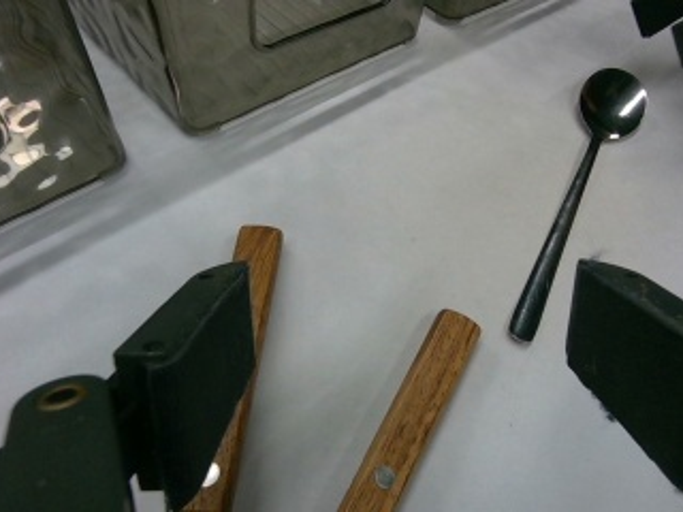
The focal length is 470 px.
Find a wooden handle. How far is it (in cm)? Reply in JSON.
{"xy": [436, 368], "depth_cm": 15.2}
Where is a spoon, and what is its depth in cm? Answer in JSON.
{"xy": [613, 94], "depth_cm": 24.4}
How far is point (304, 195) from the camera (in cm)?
19.6
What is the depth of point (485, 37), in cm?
28.4
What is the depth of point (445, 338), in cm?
15.8
